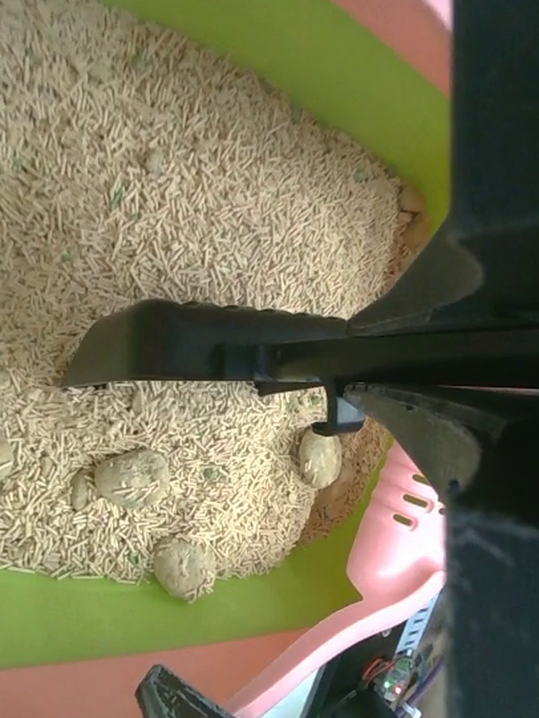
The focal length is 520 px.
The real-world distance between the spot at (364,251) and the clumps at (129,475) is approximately 17.4 cm.
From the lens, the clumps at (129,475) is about 25.7 cm away.
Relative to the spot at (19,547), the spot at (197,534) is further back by 3.9 cm.
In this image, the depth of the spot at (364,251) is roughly 29.2 cm.
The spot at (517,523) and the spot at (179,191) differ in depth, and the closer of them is the spot at (517,523).
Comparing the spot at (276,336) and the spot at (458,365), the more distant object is the spot at (276,336).
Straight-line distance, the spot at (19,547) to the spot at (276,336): 16.2 cm.
